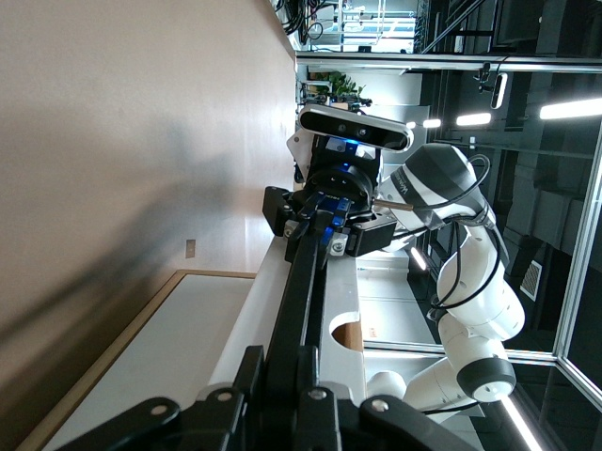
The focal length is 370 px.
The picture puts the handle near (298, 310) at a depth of 17.7 cm.
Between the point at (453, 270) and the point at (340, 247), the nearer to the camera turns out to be the point at (340, 247).
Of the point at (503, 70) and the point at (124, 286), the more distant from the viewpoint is the point at (503, 70).
